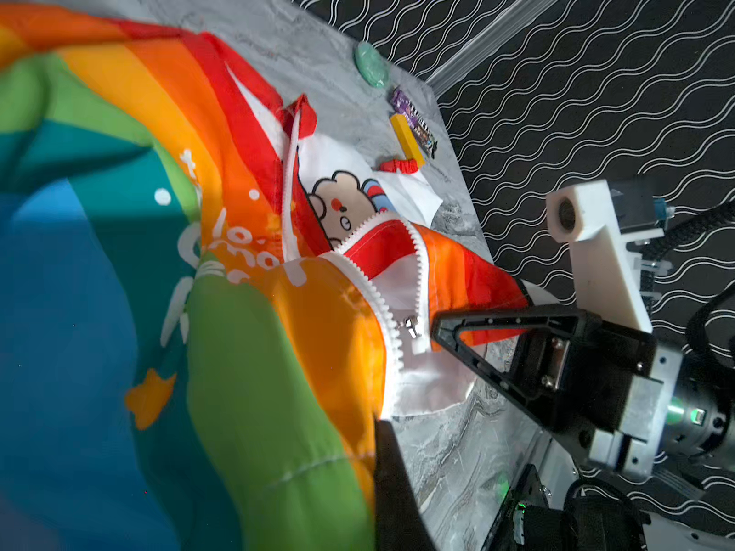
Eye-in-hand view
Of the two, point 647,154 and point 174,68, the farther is point 647,154.
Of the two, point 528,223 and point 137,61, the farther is point 528,223.
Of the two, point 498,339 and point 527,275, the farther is point 527,275.
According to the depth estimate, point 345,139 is 0.416 m from the camera.
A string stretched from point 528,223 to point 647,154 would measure 0.217 m.
